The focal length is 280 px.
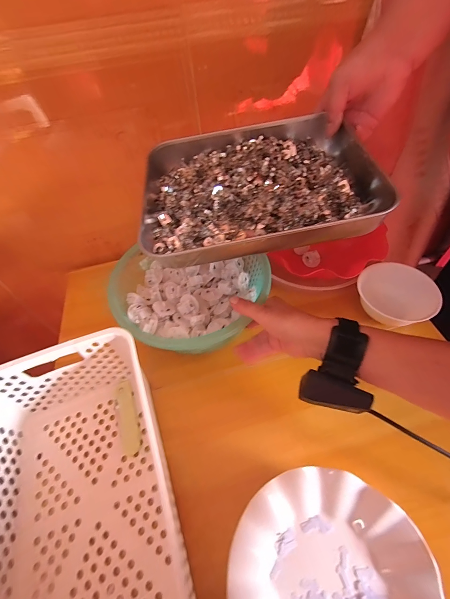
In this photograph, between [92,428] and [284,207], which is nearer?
[284,207]

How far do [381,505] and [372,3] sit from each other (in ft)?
1.935

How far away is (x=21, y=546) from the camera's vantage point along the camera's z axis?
1.016ft

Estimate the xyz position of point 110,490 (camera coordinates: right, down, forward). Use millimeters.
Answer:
(-138, 229, 337)

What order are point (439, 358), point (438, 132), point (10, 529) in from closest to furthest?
point (439, 358), point (10, 529), point (438, 132)

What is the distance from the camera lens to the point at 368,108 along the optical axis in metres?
0.342

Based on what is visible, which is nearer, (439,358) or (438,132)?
(439,358)

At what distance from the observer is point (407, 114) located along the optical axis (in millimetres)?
422

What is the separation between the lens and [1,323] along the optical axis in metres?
0.703

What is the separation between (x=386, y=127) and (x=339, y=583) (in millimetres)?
599

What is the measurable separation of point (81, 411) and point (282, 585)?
0.311 m

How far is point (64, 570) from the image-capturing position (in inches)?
11.72

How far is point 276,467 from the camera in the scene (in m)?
0.365

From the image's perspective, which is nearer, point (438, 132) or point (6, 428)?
point (6, 428)

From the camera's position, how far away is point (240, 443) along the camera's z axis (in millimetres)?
379

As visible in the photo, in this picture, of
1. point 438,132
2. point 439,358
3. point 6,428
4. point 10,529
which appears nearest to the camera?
point 439,358

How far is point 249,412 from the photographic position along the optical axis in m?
0.397

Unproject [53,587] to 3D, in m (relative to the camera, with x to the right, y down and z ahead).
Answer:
(-0.177, 0.298, 0.290)

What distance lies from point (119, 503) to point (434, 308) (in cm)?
48.9

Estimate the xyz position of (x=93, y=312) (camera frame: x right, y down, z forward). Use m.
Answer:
(-0.255, 0.026, 0.544)

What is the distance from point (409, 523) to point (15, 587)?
0.403 metres

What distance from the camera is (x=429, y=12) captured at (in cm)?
28.2

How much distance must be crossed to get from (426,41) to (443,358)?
12.94 inches
